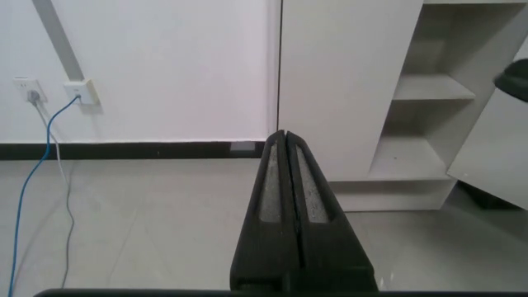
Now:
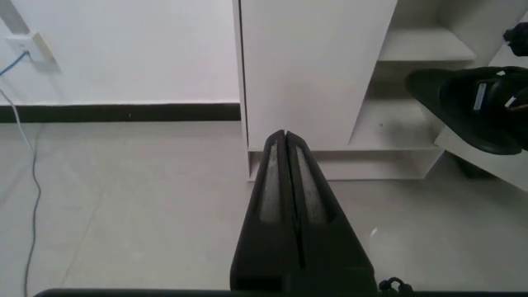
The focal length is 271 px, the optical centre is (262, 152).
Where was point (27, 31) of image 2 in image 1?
[82, 78]
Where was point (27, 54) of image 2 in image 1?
[79, 97]
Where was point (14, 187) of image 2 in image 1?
[49, 219]
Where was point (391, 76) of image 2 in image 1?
[399, 116]
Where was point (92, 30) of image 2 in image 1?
[138, 76]
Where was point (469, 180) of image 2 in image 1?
[483, 211]
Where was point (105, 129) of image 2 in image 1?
[135, 165]
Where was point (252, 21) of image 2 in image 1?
[290, 66]
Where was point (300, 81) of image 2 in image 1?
[327, 116]
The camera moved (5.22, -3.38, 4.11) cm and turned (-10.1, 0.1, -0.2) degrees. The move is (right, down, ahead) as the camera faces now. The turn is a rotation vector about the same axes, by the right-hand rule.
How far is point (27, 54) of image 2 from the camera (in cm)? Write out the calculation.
In image 1: (79, 97)
Lens distortion: small
Without the rotation = (79, 97) rotated by (10.1, -0.1, 0.2) degrees = (69, 44)
Shift in x = 69 - 27 = 42 px
Pixels from centre = 69 - 262 = -193 px
Depth = (focal length * move right - pixels from centre * move ahead) / shift = (271 * 5.22 - (-193) * 4.11) / 42 = (1414.62 - (-793.23)) / 42 = 2207.85 / 42 = 52.6 cm
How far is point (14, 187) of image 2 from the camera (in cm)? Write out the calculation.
In image 1: (49, 219)
Lens distortion: small
Without the rotation = (49, 219) rotated by (10.1, -0.1, 0.2) degrees = (54, 169)
Shift in x = 54 - 14 = 40 px
Pixels from centre = 54 - 262 = -208 px
Depth = (focal length * move right - pixels from centre * move ahead) / shift = (271 * 5.22 - (-208) * 4.11) / 40 = (1414.62 - (-854.88)) / 40 = 2269.5 / 40 = 56.7 cm
